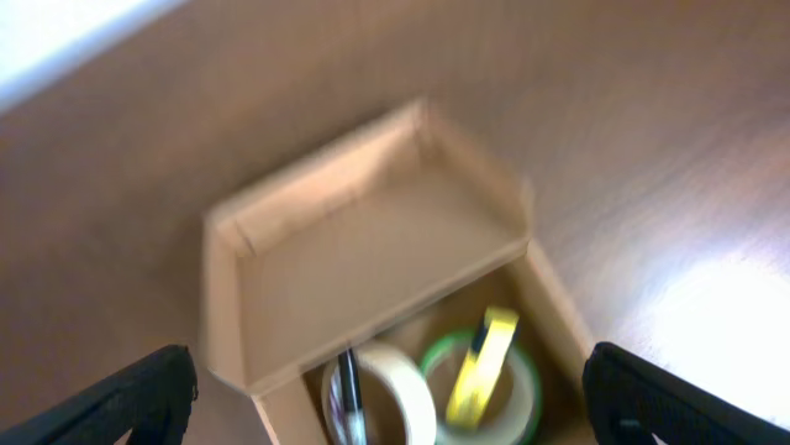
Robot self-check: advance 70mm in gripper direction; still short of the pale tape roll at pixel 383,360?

Yes

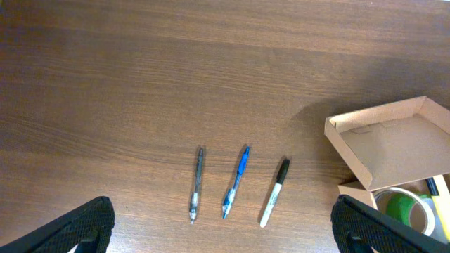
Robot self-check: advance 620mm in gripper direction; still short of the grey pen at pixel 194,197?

No

